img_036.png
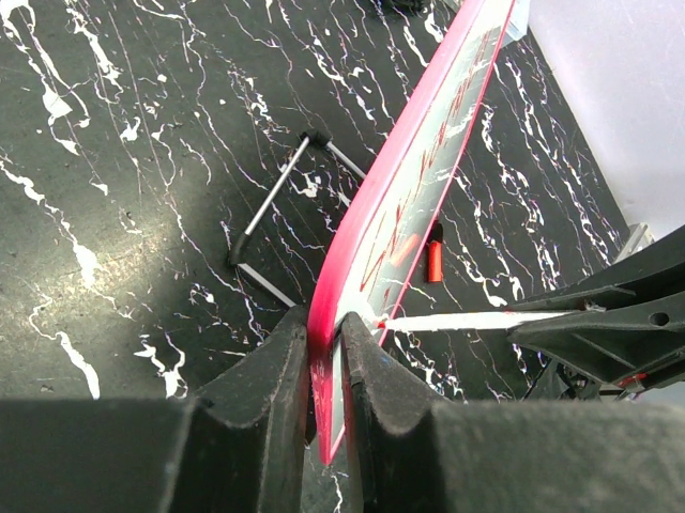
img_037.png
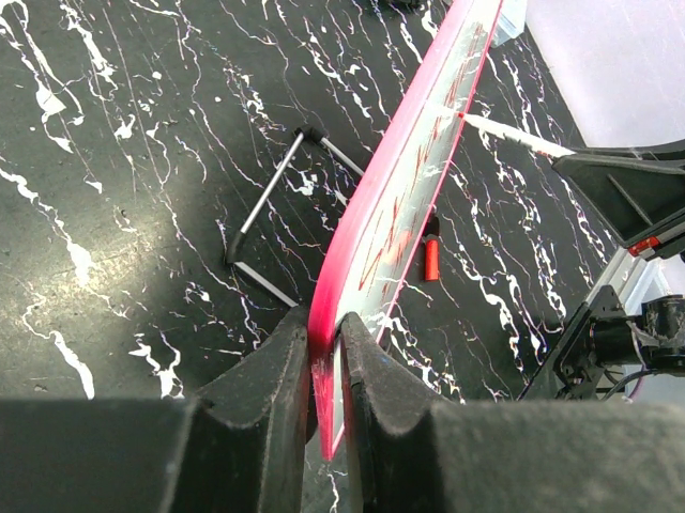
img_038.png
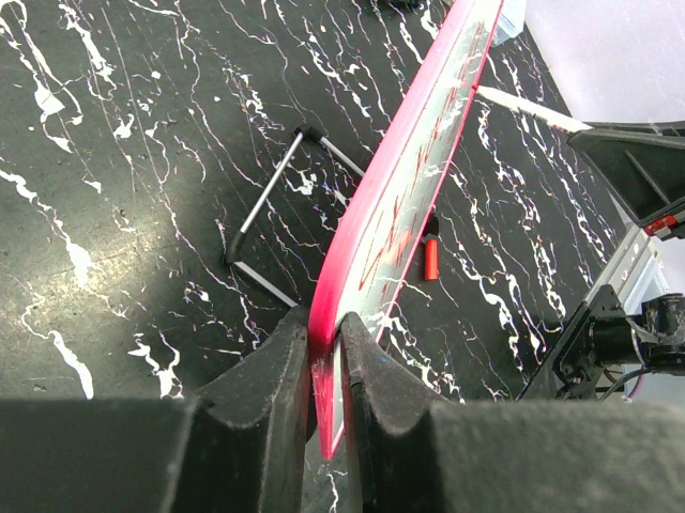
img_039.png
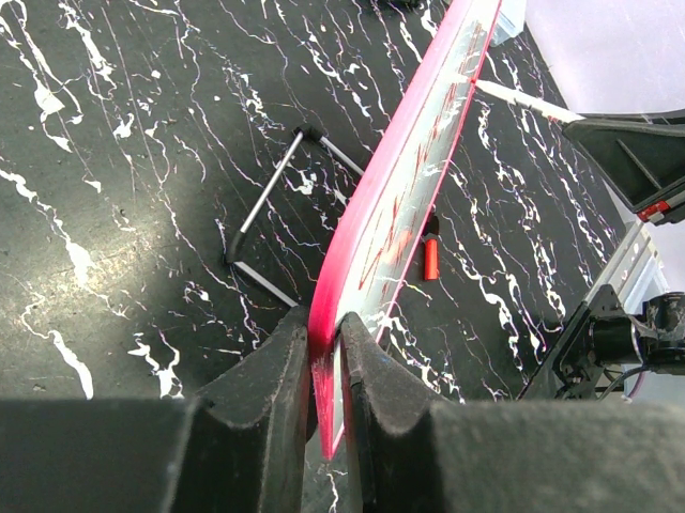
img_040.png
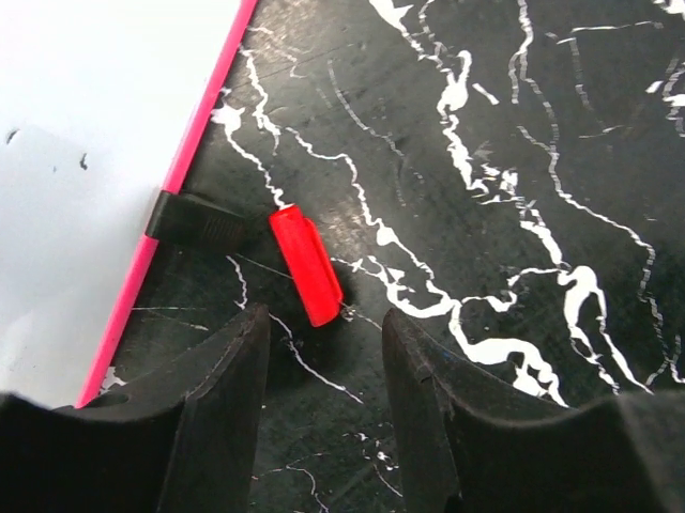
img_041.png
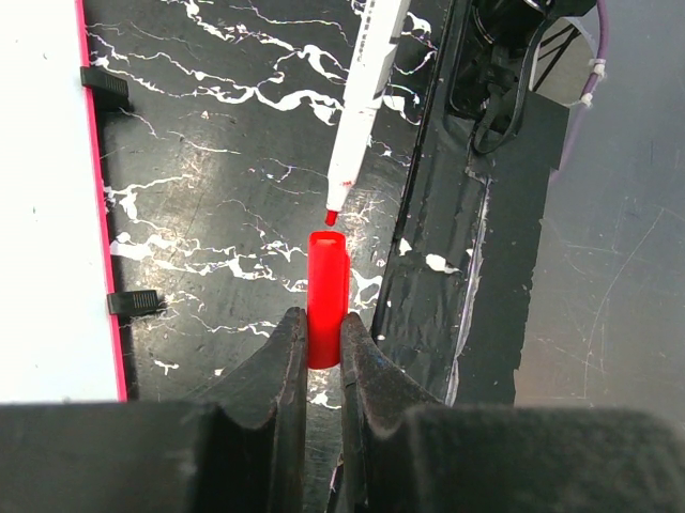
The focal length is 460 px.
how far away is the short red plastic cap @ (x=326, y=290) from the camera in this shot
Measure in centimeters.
I'd estimate 13.6 centimetres.
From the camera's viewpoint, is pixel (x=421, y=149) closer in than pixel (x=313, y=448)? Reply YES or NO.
NO
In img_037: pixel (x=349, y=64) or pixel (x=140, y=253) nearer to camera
Going with pixel (x=140, y=253).
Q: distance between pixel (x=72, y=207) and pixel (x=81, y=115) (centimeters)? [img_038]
Looks like 6.6 centimetres.
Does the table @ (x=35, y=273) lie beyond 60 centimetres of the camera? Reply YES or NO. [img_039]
NO
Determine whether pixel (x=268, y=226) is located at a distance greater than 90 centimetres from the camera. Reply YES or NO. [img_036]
NO
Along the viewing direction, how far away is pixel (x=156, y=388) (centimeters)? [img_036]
29.9 centimetres, roughly.
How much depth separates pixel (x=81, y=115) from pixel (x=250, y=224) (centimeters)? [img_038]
Looks like 5.8 centimetres.
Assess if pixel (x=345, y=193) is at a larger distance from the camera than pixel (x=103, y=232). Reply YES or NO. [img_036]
YES
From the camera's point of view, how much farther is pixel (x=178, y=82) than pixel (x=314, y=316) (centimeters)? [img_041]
Pixel (x=178, y=82) is farther by 20.5 centimetres.
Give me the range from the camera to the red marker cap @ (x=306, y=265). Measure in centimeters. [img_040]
I'd estimate 15.8 centimetres.
